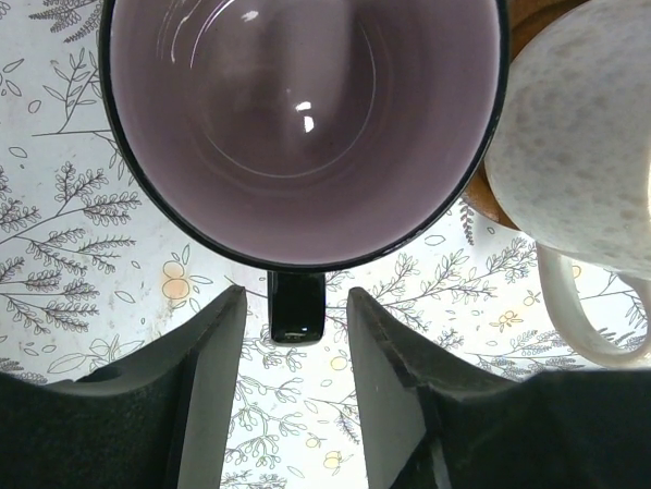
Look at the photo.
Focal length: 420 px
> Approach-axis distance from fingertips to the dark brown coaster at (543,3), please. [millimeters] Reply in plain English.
The axial distance from the jaws to the dark brown coaster at (543,3) is 102 mm.
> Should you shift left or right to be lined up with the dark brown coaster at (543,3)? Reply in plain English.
To center on the dark brown coaster at (543,3), the arm must translate right.
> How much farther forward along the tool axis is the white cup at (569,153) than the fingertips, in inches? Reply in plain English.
Looking down the gripper's axis, the fingertips are behind the white cup at (569,153) by 0.6 in.
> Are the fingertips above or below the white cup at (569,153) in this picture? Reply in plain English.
The fingertips appear below the white cup at (569,153) in the picture.
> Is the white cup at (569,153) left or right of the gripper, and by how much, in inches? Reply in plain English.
The left-right offset of the white cup at (569,153) with respect to the end effector is 3.2 in to the right.
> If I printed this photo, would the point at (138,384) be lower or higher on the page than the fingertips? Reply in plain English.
In the photo, the point at (138,384) appears lower than the fingertips.
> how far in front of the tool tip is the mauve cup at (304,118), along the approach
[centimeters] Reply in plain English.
The approach depth from the fingertips to the mauve cup at (304,118) is about 6.5 cm.
